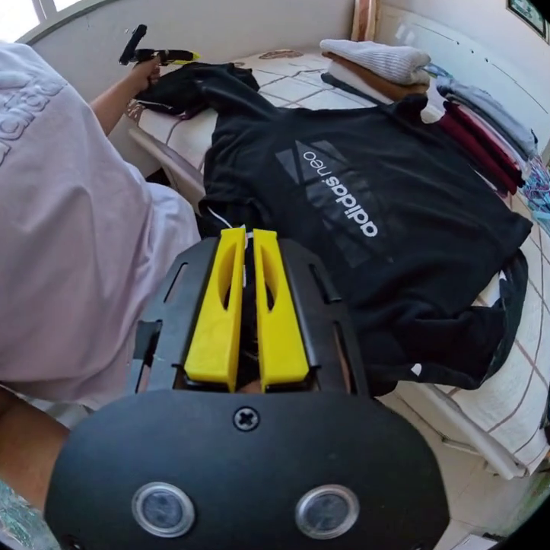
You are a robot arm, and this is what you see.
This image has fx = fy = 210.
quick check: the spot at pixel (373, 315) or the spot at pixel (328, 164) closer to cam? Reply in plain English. The spot at pixel (373, 315) is closest.
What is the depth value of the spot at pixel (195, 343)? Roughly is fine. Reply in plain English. The depth is 0.07 meters.
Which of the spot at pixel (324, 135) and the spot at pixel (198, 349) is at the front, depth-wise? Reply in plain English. The spot at pixel (198, 349) sits closer.
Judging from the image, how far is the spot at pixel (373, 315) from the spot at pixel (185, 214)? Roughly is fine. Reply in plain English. Straight line: 0.32 meters.
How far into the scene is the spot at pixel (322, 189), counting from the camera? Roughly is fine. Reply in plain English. 0.36 meters from the camera.
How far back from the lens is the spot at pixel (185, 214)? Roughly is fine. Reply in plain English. Roughly 0.30 meters.
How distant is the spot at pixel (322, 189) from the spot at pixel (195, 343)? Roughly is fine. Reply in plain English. I'd say 0.36 meters.
